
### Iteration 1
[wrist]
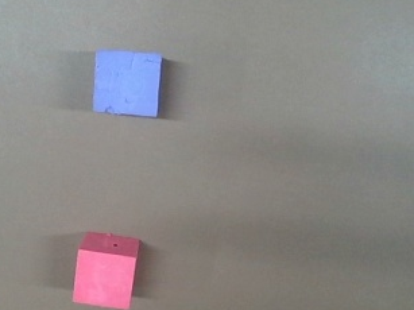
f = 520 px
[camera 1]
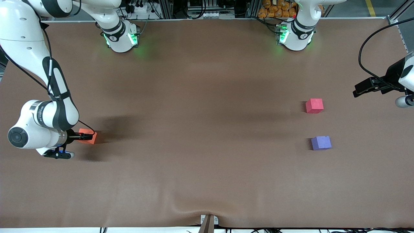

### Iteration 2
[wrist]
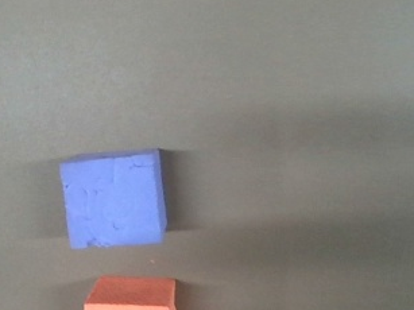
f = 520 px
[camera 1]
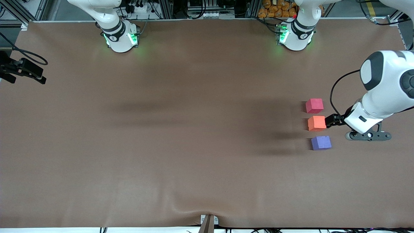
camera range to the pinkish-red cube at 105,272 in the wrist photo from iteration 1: 0.540 meters
